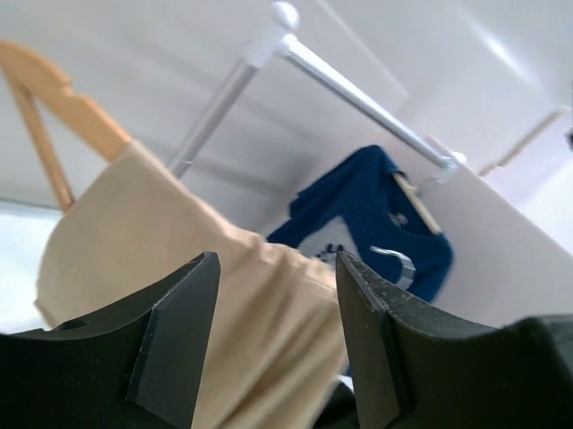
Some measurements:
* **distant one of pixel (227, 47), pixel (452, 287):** Pixel (452, 287)
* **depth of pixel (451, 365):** 0.049 m
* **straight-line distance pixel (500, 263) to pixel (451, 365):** 0.788 m
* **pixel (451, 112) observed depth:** 1.044 m
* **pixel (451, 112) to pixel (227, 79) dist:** 0.896 m
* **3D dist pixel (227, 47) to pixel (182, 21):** 0.086 m
